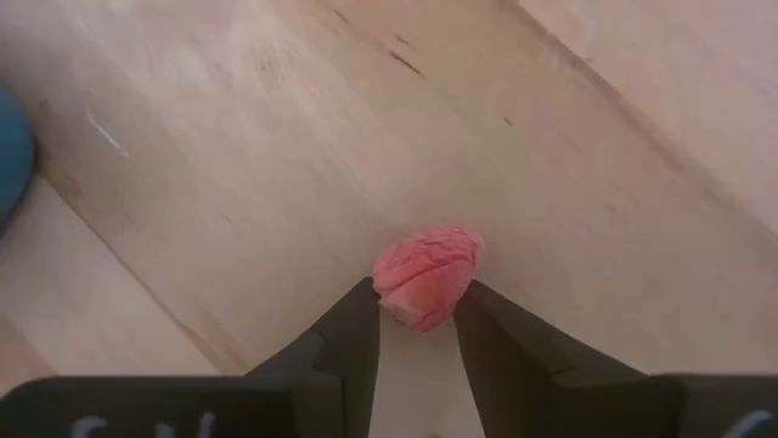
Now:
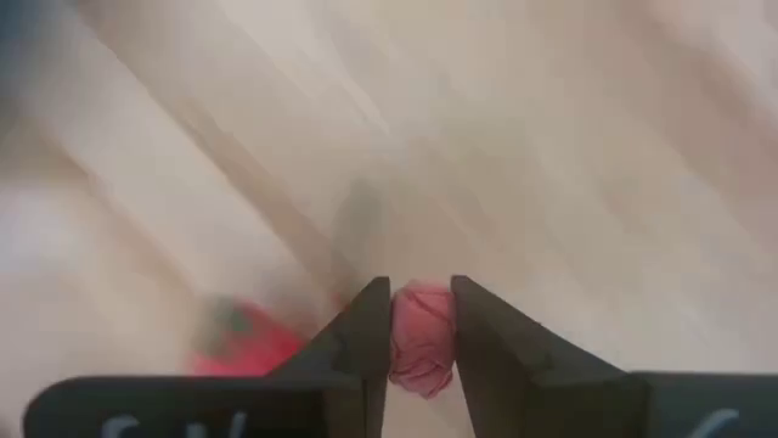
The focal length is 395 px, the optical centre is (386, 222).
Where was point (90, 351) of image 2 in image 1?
out of view
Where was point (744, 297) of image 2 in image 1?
out of view
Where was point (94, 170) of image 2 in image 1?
hidden
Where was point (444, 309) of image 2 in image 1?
moved
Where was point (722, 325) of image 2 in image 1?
out of view
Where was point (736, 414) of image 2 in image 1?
on the gripper
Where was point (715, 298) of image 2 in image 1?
out of view
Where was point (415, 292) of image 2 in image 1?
moved
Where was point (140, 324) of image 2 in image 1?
out of view
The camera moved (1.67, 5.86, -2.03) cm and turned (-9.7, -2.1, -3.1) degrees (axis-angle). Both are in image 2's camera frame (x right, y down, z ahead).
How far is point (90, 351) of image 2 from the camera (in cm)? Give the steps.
Match in image 1: out of view, so can't triangulate
Estimated depth: about 18.3 cm
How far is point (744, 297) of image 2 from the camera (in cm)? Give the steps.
Match in image 1: out of view, so can't triangulate
Estimated depth: about 12.2 cm
